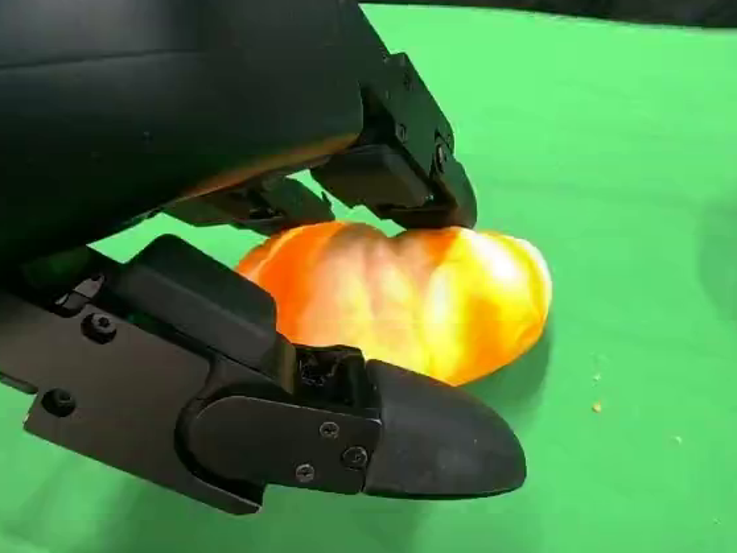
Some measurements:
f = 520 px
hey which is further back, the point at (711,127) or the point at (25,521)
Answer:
Looks like the point at (711,127).
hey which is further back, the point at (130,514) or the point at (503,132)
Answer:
Looks like the point at (503,132).
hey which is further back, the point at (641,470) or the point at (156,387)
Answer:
Looks like the point at (641,470).
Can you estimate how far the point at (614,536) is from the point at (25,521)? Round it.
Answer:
I get 18 cm.
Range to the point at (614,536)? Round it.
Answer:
That's 14 cm.
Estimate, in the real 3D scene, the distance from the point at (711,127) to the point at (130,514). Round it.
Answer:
Approximately 36 cm.
